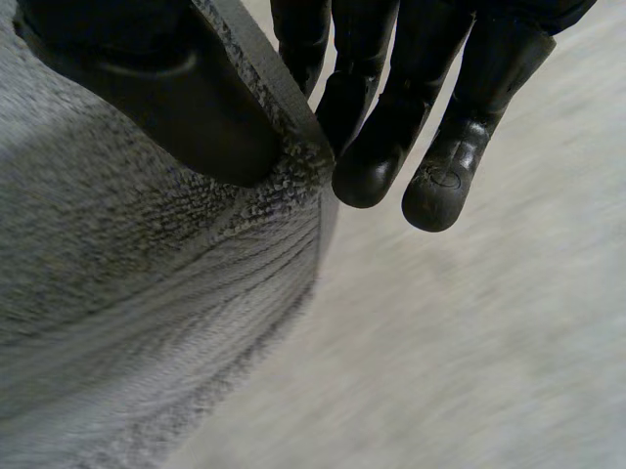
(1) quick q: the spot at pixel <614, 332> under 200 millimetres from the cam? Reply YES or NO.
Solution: NO
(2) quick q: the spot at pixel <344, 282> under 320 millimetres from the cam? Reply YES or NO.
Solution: NO
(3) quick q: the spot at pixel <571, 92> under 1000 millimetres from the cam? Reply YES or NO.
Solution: YES
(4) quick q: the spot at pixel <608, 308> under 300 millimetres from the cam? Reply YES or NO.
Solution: NO
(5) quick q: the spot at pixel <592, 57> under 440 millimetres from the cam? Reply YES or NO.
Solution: NO
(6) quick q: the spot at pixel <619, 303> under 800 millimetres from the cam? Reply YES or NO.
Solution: YES
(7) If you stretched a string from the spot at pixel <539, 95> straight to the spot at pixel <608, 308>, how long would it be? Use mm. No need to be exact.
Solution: ~320 millimetres
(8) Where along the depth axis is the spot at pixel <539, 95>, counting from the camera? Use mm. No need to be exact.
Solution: ~570 millimetres
